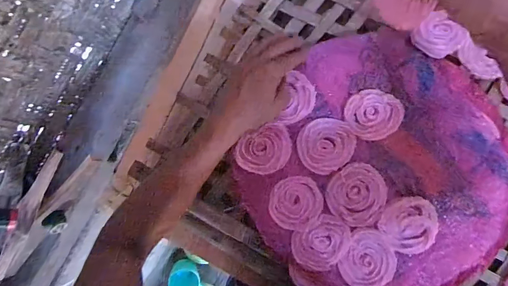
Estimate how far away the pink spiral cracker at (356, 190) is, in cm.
46.8
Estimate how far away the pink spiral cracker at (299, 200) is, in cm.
47.2
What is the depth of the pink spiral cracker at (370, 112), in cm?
47.8
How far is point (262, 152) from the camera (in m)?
0.478
